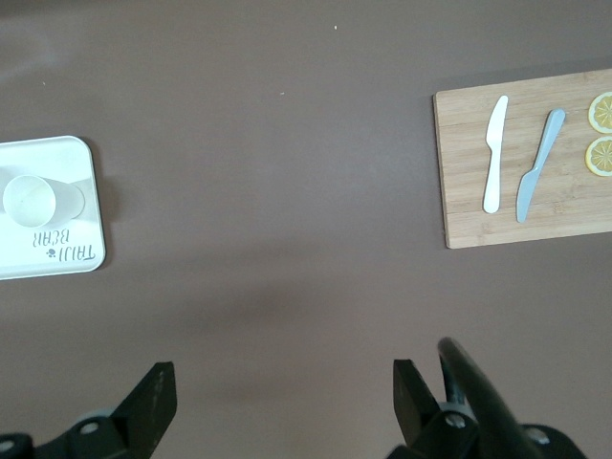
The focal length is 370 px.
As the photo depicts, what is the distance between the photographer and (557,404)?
0.59m

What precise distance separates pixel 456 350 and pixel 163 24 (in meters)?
0.64

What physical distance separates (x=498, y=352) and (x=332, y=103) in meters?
0.47

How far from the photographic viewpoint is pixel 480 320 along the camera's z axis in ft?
1.93

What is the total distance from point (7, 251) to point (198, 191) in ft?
1.12

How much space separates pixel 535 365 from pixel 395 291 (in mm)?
256

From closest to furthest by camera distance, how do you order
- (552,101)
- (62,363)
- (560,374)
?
(552,101) < (560,374) < (62,363)

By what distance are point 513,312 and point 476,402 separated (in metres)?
0.57

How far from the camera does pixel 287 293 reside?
0.60 m

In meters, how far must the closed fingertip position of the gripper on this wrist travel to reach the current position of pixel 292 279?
0.43

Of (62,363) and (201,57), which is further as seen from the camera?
(62,363)

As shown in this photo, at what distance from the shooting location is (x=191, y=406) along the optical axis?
2.046 ft

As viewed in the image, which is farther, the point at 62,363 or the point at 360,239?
the point at 62,363

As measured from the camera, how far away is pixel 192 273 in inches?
23.75

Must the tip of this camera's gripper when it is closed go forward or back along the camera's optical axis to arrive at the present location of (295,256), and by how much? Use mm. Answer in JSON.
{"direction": "forward", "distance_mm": 429}

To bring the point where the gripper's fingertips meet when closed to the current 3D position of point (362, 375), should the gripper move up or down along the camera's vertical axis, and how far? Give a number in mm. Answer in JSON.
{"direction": "down", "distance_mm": 177}

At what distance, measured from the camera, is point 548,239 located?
0.57 metres

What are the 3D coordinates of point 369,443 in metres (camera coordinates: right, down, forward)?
(0.102, 0.355, 0.614)

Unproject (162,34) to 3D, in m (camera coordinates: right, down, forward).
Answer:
(-0.228, -0.306, 0.571)

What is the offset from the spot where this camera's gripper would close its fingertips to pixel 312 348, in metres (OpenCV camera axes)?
(0.017, 0.132, 0.441)

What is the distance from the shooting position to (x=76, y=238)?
1.982ft

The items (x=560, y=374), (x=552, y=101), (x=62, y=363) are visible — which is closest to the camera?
(x=552, y=101)

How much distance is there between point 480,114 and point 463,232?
7.05 inches

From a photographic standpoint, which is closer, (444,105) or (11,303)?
(444,105)

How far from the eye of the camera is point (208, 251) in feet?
1.96

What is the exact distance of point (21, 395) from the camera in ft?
2.09

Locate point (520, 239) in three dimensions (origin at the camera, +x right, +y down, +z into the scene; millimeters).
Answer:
(326, 13, 564)
